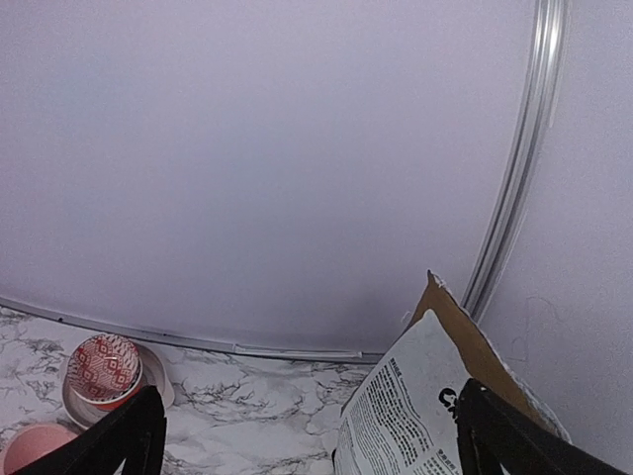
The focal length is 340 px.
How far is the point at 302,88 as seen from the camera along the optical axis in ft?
1.299

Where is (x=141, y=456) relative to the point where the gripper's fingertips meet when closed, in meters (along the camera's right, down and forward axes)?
(-0.050, 0.013, -0.016)

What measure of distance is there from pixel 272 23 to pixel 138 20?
0.597 ft

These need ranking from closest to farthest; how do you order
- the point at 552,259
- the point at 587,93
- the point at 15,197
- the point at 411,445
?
the point at 411,445 → the point at 587,93 → the point at 552,259 → the point at 15,197

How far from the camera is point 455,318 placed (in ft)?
0.760

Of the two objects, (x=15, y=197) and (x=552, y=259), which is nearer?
(x=552, y=259)

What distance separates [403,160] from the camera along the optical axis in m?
0.435

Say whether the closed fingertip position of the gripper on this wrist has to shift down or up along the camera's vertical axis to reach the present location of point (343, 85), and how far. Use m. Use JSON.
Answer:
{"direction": "up", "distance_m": 0.235}

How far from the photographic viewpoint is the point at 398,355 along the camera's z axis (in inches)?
11.01

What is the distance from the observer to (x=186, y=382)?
49.7 centimetres

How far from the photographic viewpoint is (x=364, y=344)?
593 mm

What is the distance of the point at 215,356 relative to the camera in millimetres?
553

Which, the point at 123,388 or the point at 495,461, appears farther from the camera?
the point at 123,388

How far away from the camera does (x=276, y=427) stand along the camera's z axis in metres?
0.445

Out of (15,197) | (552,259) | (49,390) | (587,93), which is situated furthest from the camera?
(15,197)

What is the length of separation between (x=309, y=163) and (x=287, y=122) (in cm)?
6.2

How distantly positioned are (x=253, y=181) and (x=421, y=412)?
346 millimetres

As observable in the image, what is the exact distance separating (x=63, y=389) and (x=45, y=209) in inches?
12.23

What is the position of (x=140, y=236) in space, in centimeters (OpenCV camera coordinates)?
(-26.6, 0.2, 50.0)

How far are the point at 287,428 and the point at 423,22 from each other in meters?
0.579

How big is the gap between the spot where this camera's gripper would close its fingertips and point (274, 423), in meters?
0.427

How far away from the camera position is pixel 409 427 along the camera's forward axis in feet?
0.783

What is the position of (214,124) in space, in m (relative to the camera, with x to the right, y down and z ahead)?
(-0.123, -0.144, 0.419)

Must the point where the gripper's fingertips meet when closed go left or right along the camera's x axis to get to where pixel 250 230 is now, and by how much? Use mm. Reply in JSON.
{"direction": "left", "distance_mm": 84}

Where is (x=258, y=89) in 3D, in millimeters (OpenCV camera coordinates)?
(-62, -181, 398)

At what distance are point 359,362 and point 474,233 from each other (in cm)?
29.3

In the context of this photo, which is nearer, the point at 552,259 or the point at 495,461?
the point at 495,461
